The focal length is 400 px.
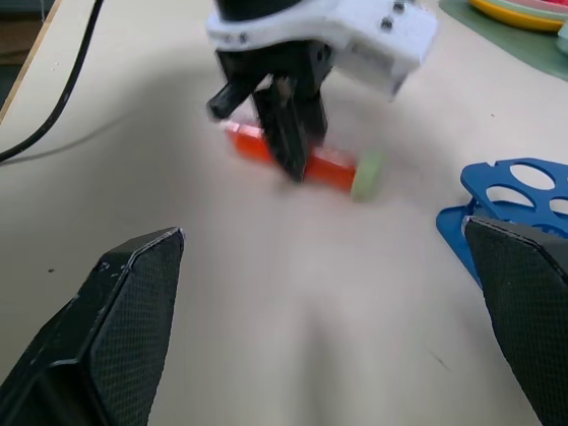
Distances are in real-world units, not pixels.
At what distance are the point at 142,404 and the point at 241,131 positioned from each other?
8.93 inches

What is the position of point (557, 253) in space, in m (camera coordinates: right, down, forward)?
(0.049, 0.007, 0.071)

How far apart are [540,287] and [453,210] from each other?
210 mm

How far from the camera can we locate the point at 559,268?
0.068 m

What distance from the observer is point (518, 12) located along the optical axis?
22.25 inches

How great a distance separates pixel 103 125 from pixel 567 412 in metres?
0.311

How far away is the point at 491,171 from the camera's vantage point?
247mm

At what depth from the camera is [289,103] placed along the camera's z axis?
0.745 feet

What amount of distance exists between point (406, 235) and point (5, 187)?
25.1 cm

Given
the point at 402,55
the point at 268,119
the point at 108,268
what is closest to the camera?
the point at 108,268

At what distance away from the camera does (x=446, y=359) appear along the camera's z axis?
19.4 cm

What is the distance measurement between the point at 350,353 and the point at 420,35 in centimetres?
14.9

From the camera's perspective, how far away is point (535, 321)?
0.072 m

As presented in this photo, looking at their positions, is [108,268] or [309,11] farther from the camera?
[309,11]

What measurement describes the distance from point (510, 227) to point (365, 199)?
186 millimetres

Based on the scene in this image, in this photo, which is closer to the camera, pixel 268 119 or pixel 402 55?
pixel 402 55

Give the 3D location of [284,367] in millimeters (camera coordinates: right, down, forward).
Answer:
(0, 70, 182)

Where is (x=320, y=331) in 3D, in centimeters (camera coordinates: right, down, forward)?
(1.8, 5.9, 19.7)

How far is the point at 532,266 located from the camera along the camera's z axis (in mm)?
73

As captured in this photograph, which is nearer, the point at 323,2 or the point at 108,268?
the point at 108,268

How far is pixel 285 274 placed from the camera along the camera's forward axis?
22.0 cm

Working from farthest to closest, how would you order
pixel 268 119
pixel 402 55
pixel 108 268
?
pixel 268 119
pixel 402 55
pixel 108 268

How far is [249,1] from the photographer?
7.49 inches
